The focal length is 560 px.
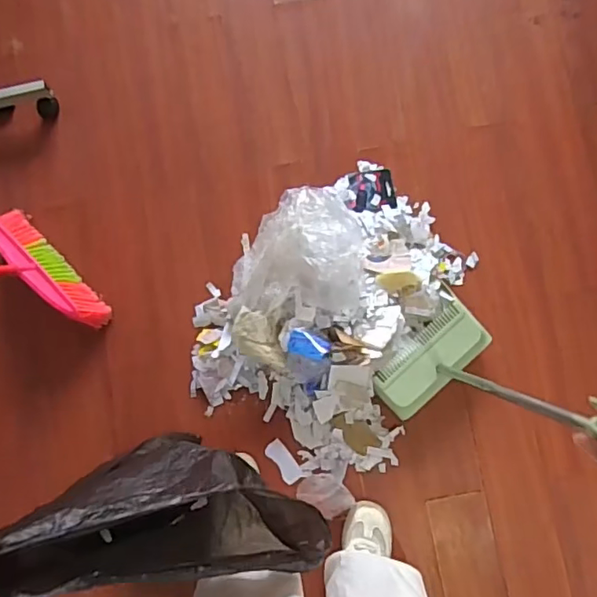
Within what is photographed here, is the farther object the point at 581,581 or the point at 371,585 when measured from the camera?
the point at 581,581

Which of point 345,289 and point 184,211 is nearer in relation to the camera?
point 345,289

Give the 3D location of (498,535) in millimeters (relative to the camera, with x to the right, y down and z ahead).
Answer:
(410, 486, 1157)

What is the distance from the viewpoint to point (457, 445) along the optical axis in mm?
1185

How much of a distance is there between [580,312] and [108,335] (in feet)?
3.358

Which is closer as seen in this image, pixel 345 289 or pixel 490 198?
pixel 345 289

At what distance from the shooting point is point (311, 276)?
3.785 feet

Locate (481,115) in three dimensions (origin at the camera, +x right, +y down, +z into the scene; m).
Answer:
(0.410, -0.410, 1.260)

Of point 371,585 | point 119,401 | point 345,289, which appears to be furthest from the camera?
point 119,401

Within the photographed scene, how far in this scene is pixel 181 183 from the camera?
1.283 metres

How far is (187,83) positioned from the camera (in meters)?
1.303

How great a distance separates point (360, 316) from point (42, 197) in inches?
30.25

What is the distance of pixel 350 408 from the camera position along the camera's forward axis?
1.166 meters

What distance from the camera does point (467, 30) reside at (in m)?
1.267

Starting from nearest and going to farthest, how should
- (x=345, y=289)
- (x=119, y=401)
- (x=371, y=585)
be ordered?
1. (x=371, y=585)
2. (x=345, y=289)
3. (x=119, y=401)

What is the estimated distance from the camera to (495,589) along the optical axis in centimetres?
114.6

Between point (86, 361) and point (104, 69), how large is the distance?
684 millimetres

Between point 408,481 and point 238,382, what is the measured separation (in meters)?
0.417

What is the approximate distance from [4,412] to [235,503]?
603 millimetres

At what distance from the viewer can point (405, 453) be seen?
1192 millimetres

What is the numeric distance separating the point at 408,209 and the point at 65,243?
768mm

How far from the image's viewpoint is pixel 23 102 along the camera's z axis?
4.229ft

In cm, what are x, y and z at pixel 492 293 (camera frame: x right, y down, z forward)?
(41.9, -1.1, 121.6)
